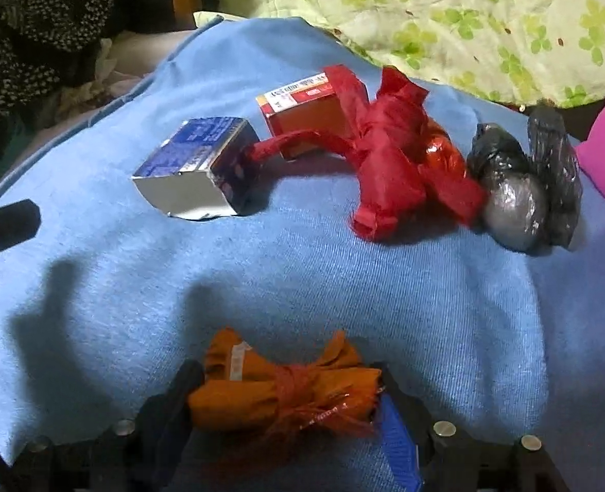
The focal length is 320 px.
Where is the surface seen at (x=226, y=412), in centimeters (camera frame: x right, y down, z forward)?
(-2.4, 5.3, 9.0)

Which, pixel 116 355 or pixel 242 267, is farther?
pixel 242 267

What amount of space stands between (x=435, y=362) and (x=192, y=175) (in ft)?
0.559

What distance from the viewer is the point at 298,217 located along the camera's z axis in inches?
7.86

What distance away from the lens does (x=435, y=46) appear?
574 mm

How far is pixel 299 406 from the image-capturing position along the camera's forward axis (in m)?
0.095

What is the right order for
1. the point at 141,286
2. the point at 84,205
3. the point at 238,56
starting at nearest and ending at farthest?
the point at 141,286
the point at 84,205
the point at 238,56

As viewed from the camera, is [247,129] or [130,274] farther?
[247,129]

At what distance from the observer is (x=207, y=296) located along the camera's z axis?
6.09 inches

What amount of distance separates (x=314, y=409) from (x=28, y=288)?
197 millimetres

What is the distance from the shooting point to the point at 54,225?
194mm

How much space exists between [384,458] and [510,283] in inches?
4.71

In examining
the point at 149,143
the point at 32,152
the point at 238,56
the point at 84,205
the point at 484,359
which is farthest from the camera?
the point at 238,56

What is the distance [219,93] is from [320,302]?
0.356 m

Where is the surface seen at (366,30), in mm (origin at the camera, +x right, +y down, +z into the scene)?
(152, -493, 587)

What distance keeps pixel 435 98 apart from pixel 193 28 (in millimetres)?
690

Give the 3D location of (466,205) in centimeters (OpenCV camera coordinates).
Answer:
(10.0, -2.7, 17.5)

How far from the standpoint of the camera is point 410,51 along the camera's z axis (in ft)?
1.952

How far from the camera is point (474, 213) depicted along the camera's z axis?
0.580ft

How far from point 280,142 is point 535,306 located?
0.198 m

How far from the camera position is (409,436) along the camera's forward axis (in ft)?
0.227

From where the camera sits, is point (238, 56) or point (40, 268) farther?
point (238, 56)

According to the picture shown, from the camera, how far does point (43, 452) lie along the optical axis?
0.048 meters
